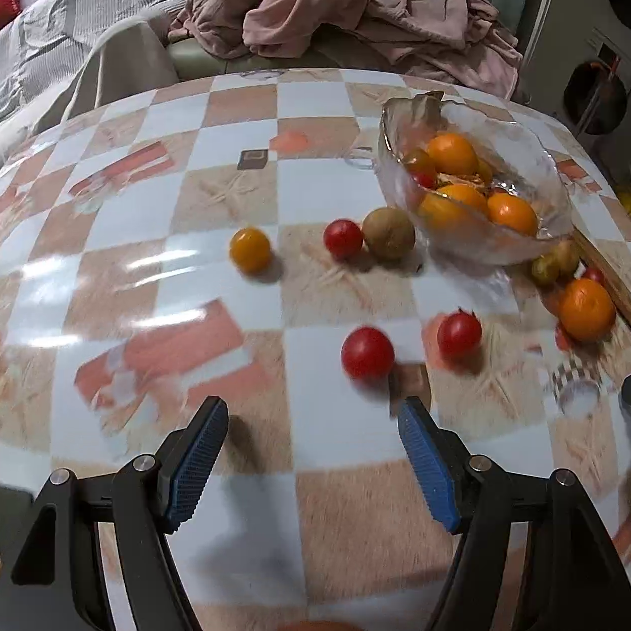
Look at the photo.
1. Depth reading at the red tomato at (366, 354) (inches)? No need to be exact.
5 inches
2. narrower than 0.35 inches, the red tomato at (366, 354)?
No
